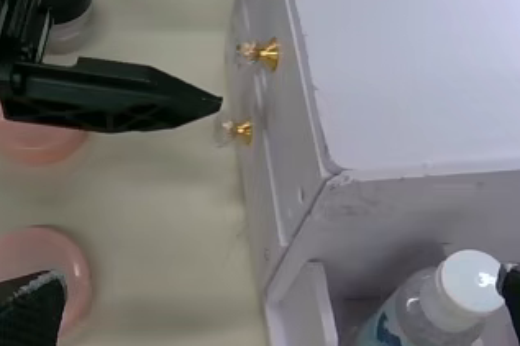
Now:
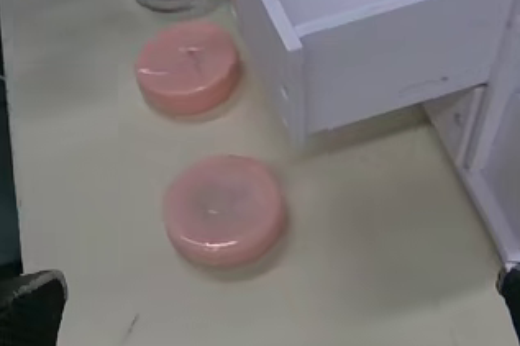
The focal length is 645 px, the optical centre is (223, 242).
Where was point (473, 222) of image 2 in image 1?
[262, 342]
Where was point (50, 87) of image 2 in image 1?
out of view
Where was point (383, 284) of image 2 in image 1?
out of view
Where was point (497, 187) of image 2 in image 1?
[284, 326]
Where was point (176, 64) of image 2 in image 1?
hidden
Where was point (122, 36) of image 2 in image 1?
out of view
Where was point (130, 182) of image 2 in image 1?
out of view
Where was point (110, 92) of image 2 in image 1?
out of view
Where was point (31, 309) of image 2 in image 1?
on the gripper
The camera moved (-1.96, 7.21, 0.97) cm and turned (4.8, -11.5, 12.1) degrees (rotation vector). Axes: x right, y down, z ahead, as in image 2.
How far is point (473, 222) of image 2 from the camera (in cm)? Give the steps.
In image 1: (262, 342)
Lens distortion: small
With the camera's turn undone = (262, 342) rotated by (-4.8, 11.5, -12.1) degrees = (424, 378)
Disparity in y = 378 - 222 = 156 px
Pixels from centre = 378 - 242 = 136 px
Depth = (focal length * move down - pixels from centre * move ahead) / disparity = (645 * 7.21 - 136 * 0.97) / 156 = (4650.45 - 131.92) / 156 = 4518.53 / 156 = 29.0 cm
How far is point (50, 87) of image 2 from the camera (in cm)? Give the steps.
In image 1: out of view, so can't triangulate
Depth by eye ~ 35.8 cm
